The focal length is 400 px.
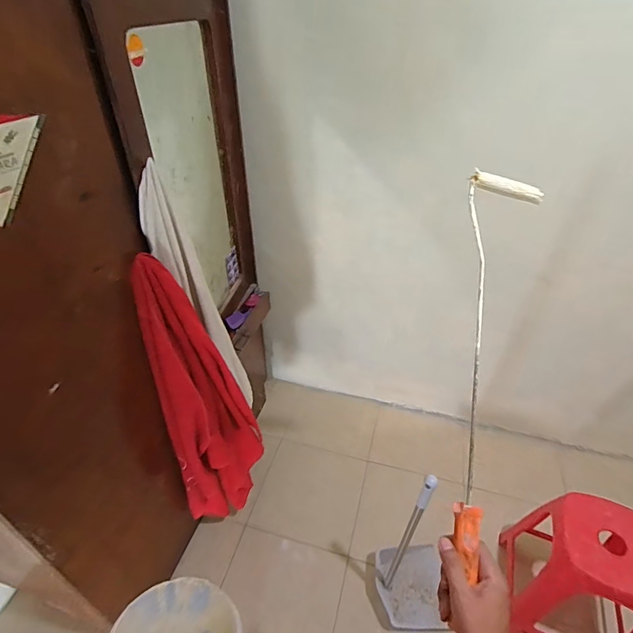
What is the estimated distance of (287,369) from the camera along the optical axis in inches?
80.23

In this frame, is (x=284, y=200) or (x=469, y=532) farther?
(x=284, y=200)

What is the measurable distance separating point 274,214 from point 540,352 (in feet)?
4.086

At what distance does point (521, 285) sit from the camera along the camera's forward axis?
150.4cm

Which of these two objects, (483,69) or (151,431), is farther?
(483,69)

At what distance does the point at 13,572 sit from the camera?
57.01 inches

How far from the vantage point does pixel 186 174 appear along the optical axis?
103.5 centimetres

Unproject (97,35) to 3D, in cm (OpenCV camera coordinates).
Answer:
(-36.7, -47.2, 67.6)

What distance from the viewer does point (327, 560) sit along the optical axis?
1481 mm

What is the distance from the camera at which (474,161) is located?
133.9cm

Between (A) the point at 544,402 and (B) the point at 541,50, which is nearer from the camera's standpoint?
(B) the point at 541,50

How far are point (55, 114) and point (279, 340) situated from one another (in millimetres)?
1388

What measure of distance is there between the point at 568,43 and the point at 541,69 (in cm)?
8.0

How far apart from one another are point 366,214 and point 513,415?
1124 millimetres

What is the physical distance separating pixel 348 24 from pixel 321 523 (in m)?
1.715

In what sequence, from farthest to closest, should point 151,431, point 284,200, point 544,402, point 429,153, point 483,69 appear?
point 544,402 → point 284,200 → point 429,153 → point 483,69 → point 151,431

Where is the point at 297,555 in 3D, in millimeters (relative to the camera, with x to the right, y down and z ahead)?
(-72, 892, 1504)

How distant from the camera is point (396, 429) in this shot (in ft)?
6.087

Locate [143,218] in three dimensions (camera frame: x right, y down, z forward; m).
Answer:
(-0.361, -0.204, 0.841)

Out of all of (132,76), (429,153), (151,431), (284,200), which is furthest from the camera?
(284,200)

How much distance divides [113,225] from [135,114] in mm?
217

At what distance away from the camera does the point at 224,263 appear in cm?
135.7

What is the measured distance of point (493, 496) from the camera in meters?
1.584
